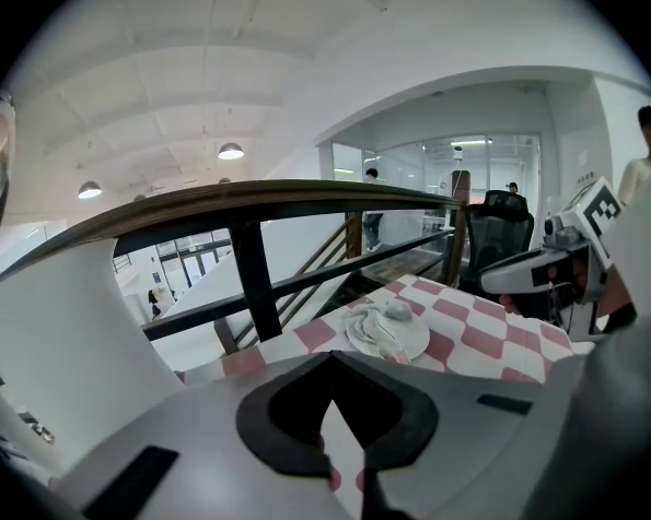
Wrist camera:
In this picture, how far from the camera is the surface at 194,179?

approx. 416.7cm

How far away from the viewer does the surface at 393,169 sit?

approx. 356.5cm

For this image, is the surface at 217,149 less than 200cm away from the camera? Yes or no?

no

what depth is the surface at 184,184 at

approx. 404.4cm

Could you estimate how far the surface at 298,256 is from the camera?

approx. 204.9cm

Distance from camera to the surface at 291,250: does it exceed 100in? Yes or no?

no

